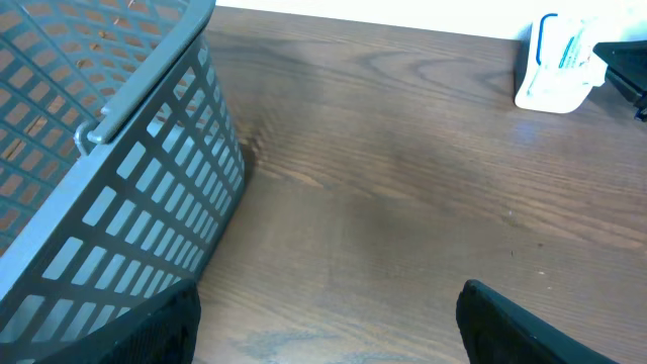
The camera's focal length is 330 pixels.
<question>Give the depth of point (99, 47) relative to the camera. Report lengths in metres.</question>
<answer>I'd estimate 0.376 metres.</answer>
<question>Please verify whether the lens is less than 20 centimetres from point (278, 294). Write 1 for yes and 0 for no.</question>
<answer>0</answer>
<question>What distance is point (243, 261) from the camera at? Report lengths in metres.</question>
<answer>I'd say 0.431 metres.</answer>
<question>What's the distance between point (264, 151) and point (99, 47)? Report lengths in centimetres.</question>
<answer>I get 23.8 centimetres.</answer>
